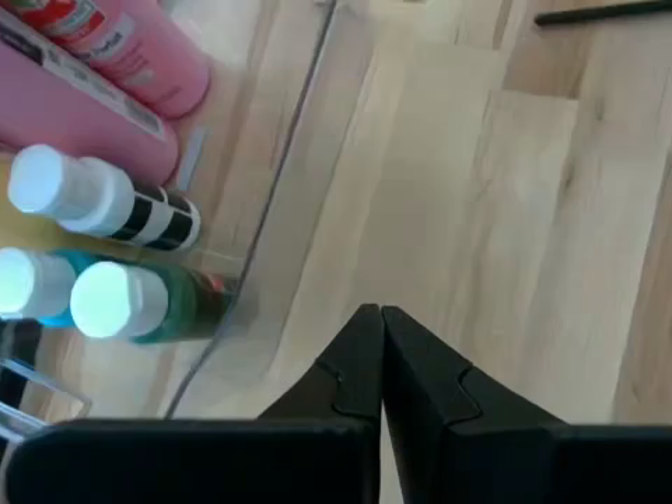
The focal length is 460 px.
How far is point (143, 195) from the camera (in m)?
0.214
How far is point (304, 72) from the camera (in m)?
0.268
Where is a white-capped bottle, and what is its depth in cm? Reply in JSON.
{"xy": [79, 191], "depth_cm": 18.2}
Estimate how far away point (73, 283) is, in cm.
18.7
